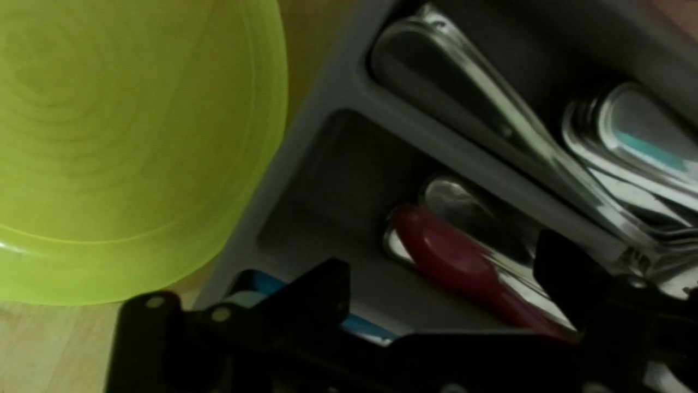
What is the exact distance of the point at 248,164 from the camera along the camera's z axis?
0.528 feet

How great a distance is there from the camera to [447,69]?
12.6cm

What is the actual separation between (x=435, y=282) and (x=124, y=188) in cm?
13.7

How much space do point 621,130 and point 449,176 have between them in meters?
0.06

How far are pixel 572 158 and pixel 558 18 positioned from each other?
1.91 inches

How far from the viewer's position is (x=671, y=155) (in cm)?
13.9

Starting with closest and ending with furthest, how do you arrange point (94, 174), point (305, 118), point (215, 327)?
point (215, 327) < point (305, 118) < point (94, 174)

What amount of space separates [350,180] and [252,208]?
0.05 metres

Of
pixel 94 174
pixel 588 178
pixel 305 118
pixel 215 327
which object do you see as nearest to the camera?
pixel 215 327

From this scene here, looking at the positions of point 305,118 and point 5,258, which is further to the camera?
point 5,258

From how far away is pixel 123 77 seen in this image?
5.93 inches

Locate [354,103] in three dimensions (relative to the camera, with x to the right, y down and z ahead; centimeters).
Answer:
(0.1, -2.7, 11.4)

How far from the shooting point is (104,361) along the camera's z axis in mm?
204

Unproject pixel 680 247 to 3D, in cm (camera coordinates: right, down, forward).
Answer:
(12.6, 1.9, 15.3)

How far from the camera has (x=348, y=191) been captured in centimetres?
16.7

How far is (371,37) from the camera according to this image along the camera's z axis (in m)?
0.11

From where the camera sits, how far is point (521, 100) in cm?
14.9

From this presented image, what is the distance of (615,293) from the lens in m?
0.11

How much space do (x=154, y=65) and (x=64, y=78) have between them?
0.03 metres

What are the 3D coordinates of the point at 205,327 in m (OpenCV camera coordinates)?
(-0.034, 0.030, 0.094)

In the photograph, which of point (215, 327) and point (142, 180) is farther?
point (142, 180)

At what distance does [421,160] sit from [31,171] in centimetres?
15.9
